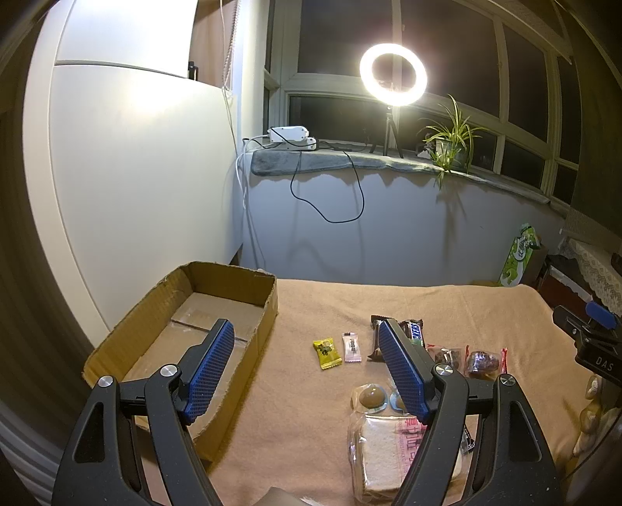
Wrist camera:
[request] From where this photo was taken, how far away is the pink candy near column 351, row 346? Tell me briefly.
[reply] The depth of the pink candy near column 351, row 346 is 299 mm.
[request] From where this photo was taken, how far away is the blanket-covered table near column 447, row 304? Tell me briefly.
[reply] The depth of the blanket-covered table near column 447, row 304 is 376 mm.
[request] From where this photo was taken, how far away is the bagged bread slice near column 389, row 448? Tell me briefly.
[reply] The depth of the bagged bread slice near column 389, row 448 is 150 mm.
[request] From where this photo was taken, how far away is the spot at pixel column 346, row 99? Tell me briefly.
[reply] The depth of the spot at pixel column 346, row 99 is 1206 mm.
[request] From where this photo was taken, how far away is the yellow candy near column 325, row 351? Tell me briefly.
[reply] The depth of the yellow candy near column 325, row 351 is 288 mm.
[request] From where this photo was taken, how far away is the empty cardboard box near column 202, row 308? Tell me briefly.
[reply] The depth of the empty cardboard box near column 202, row 308 is 347 mm.
